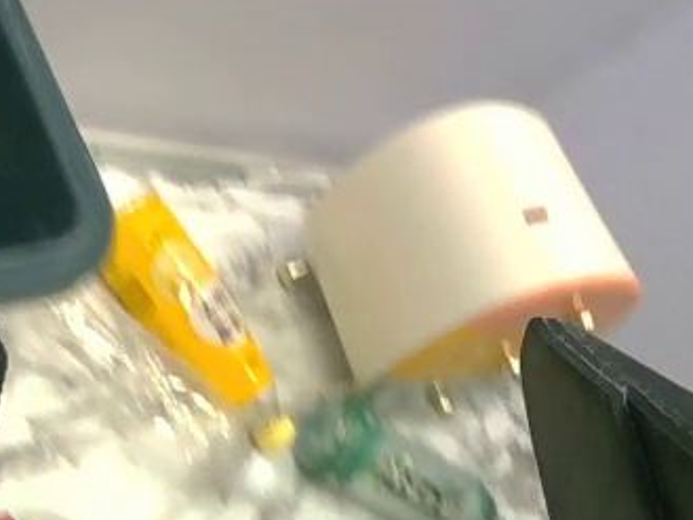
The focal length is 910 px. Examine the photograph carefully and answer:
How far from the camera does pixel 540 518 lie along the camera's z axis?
92.9cm

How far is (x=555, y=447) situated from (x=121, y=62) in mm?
625

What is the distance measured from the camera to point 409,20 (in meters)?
0.794

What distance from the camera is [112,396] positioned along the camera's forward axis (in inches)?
25.33

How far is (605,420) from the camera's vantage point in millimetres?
112

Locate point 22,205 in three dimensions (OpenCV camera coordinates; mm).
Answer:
(-90, -15, 249)

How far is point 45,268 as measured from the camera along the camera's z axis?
0.221 meters

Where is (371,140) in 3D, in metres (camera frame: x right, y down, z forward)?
(0.026, -0.129, 0.975)

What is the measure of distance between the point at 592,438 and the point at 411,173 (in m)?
0.605

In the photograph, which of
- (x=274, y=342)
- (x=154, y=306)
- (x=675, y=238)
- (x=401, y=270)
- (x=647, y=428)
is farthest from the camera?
(x=675, y=238)

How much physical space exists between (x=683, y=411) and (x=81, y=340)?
23.26 inches

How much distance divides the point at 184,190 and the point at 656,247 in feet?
1.654

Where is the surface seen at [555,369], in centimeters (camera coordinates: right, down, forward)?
(3.0, 1.6, 13.3)

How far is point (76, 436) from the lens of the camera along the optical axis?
606 millimetres

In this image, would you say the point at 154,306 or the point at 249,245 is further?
the point at 249,245

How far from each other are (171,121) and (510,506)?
1.611ft

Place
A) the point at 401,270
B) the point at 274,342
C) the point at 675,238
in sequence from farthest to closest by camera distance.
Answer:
the point at 675,238, the point at 274,342, the point at 401,270

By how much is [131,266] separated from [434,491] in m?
0.303

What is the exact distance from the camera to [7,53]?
25.1 centimetres

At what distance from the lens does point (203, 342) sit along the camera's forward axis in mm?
663

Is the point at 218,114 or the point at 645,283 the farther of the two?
the point at 645,283

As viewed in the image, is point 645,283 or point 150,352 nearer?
point 150,352

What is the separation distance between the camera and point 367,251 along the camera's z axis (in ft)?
2.409
